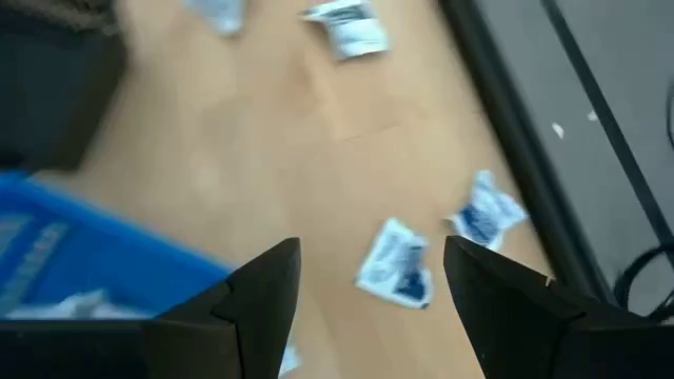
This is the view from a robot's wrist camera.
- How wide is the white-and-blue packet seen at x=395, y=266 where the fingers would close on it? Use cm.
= 4.3
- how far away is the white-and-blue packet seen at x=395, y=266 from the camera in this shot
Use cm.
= 21.3
